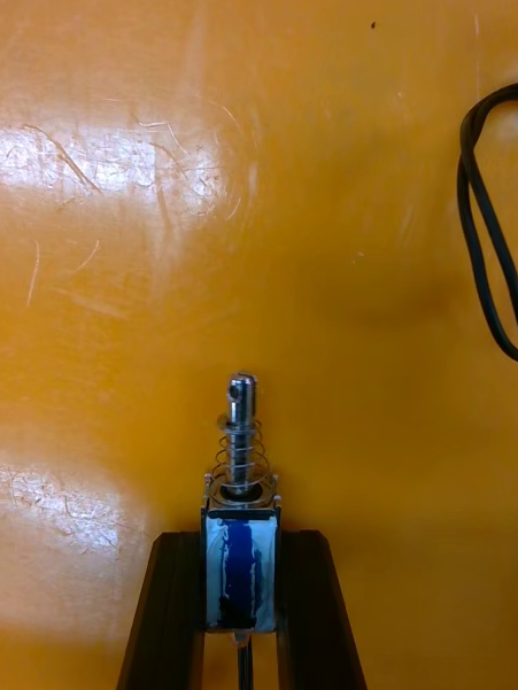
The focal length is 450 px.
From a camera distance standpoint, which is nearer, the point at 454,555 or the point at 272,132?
the point at 272,132

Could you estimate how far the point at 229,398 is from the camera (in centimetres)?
9.0

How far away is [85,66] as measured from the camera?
78mm

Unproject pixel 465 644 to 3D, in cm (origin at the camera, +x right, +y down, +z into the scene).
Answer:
(5.0, 7.3, 11.2)

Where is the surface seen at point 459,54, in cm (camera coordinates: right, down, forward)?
(3.6, -5.1, 7.9)

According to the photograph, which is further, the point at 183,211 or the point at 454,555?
the point at 454,555

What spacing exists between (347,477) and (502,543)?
0.130 feet

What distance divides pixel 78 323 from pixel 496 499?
3.85 inches

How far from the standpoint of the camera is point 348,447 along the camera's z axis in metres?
0.098

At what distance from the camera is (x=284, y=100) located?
8.0cm

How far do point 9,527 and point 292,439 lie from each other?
2.69 inches

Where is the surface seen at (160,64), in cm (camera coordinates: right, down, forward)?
(-1.8, -5.0, 7.9)

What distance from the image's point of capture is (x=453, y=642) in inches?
4.41

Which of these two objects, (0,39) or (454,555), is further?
(454,555)

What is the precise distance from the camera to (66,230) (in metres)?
0.085

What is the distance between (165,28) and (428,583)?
0.129m

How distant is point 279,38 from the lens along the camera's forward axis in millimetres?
78

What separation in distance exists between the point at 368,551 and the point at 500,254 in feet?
0.238

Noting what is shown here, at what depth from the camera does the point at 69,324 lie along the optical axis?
9.0 cm

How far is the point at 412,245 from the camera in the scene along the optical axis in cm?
8.7

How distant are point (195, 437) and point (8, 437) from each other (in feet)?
0.134
